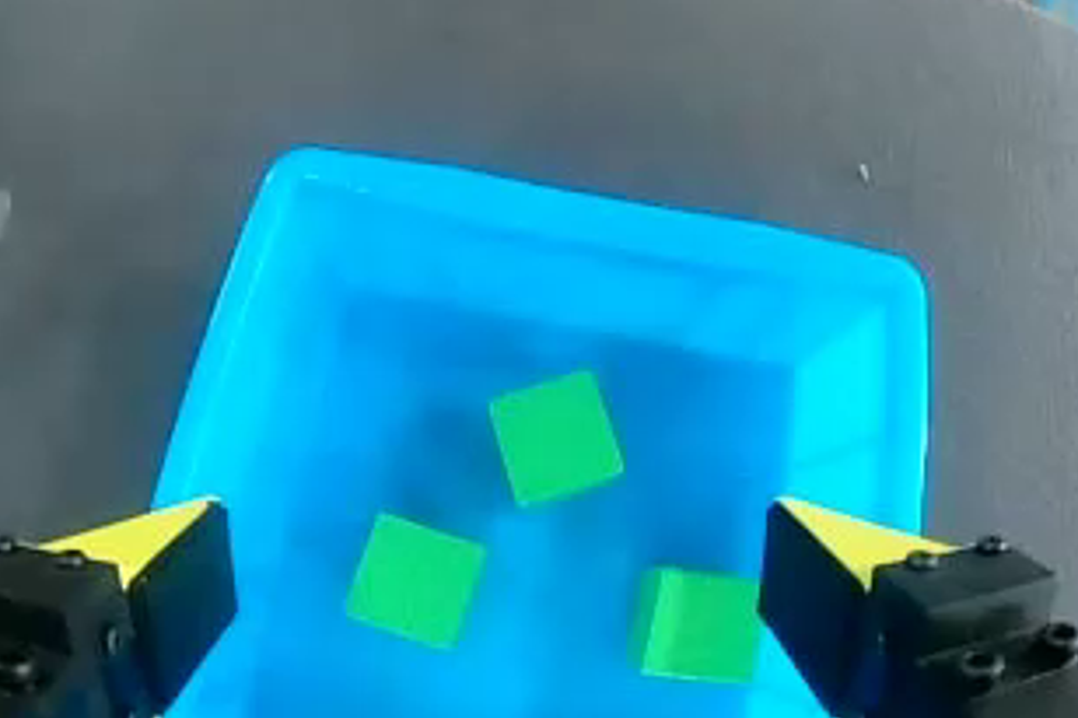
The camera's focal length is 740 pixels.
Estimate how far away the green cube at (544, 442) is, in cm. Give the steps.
True span ≈ 2.9 cm
Edge pixels: (501, 456), (608, 422)
Span in the image = sqrt((608 - 501)^2 + (456 - 422)^2) = 112 px
Distance = focal length * true span / span in the image = 740 * 2.9 / 112 = 19.2 cm
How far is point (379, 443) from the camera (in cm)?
21.5
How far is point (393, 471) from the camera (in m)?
0.212
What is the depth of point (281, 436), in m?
0.203
